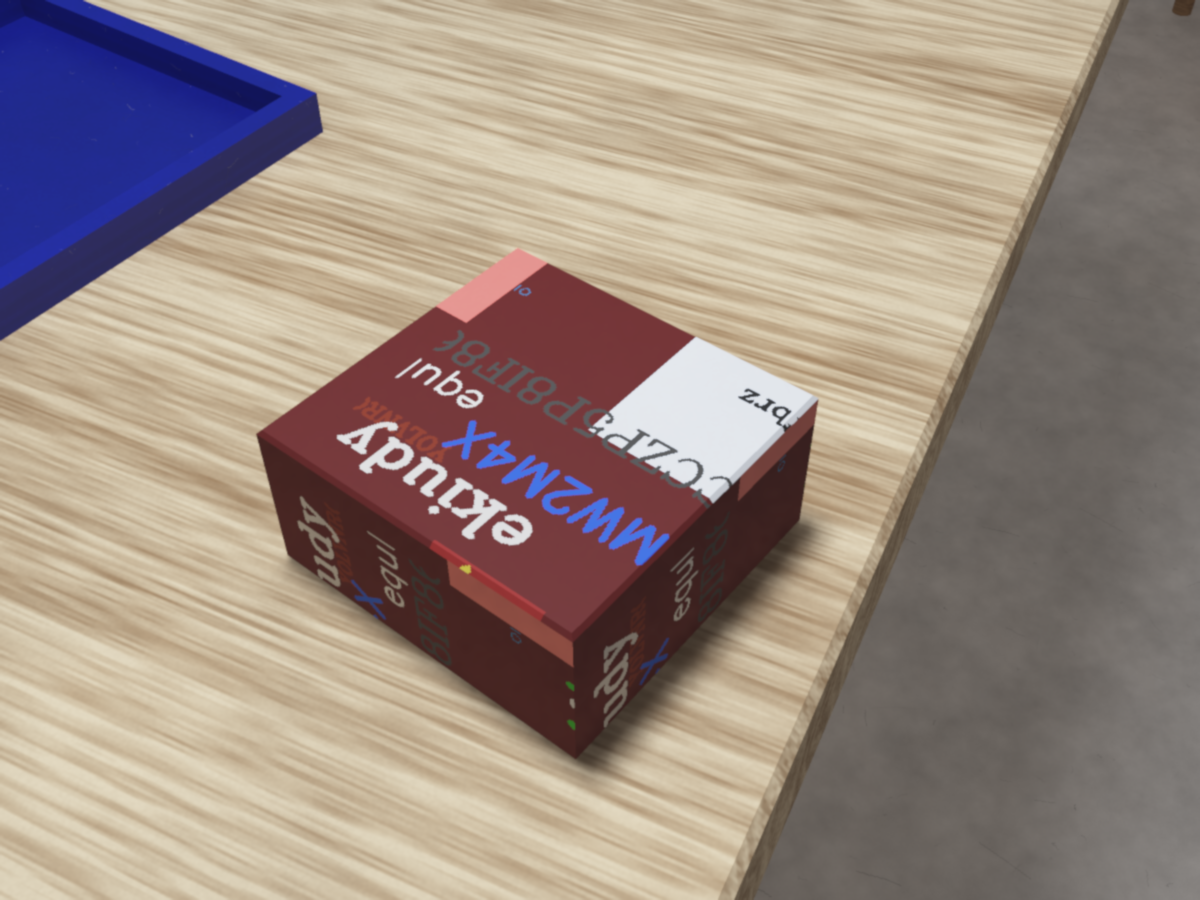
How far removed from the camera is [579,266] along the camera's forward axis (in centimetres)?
30.5

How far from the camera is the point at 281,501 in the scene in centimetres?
23.1

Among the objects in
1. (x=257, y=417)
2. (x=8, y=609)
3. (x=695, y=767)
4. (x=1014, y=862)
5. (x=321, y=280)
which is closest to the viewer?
(x=695, y=767)

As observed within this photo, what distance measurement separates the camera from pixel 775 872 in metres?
1.02

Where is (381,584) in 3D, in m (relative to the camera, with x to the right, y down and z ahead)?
(-0.037, 0.023, 0.223)

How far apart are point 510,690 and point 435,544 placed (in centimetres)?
2.9

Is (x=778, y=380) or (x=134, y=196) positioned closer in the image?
(x=778, y=380)

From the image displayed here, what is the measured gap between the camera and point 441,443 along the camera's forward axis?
21.8 cm

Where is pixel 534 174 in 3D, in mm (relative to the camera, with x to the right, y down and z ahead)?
(-16, -69, 332)

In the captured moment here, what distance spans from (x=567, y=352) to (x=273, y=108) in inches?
5.59

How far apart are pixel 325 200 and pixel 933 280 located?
0.481 ft

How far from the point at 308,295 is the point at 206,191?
0.151 ft

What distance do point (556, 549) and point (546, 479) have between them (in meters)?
0.01

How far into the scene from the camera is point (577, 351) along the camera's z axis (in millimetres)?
234

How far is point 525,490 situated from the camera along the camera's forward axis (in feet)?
0.69

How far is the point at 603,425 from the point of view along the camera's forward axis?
0.726ft

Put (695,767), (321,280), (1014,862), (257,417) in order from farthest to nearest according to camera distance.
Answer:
(1014,862) → (321,280) → (257,417) → (695,767)

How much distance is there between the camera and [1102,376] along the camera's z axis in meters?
1.42

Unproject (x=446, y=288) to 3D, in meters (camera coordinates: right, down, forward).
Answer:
(-0.035, -0.037, 0.300)

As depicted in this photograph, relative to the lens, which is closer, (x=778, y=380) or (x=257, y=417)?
(x=778, y=380)

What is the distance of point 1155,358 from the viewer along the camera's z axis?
56.69 inches

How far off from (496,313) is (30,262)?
0.12m
